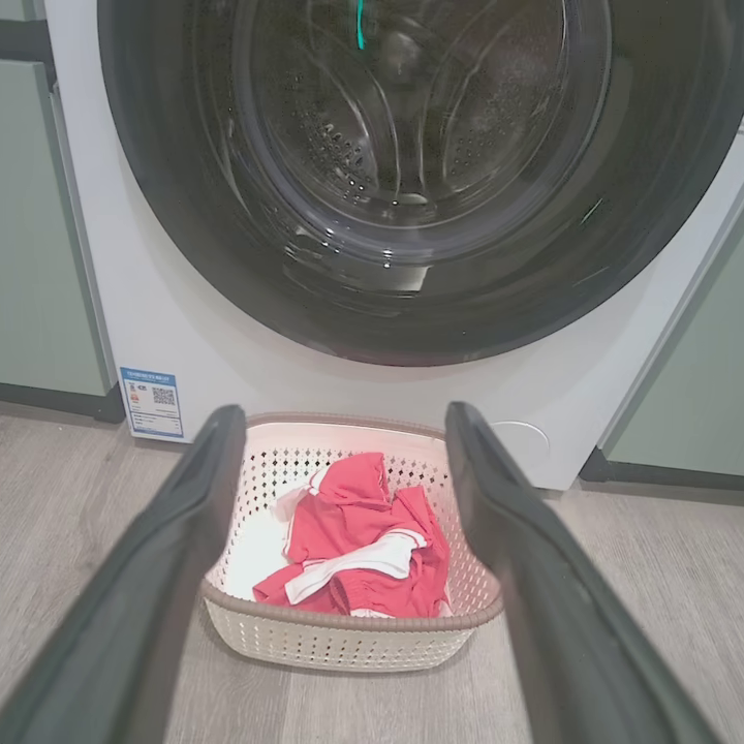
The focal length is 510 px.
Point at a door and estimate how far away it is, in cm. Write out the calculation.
Location: (690, 156)
Opposite edges: (137, 183), (710, 183)
Apparent size = 710 - 137 = 573 px
Actual size ≈ 49.3 cm
Distance from the camera = focal length * actual size / apparent size = 510 * 49.3 / 573 = 43.9 cm
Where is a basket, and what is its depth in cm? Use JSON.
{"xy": [340, 646], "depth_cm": 45.8}
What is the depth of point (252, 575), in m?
0.597
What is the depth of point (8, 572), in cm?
57.4
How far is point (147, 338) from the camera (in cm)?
60.1
